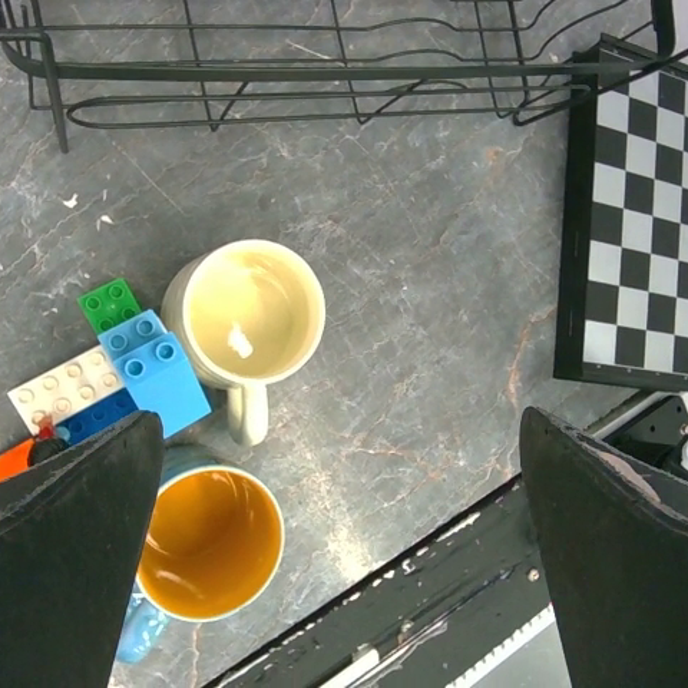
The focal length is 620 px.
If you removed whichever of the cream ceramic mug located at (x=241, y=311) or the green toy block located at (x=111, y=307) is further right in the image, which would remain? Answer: the green toy block
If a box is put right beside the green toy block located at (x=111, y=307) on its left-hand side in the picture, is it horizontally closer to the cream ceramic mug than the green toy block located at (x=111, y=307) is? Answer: no
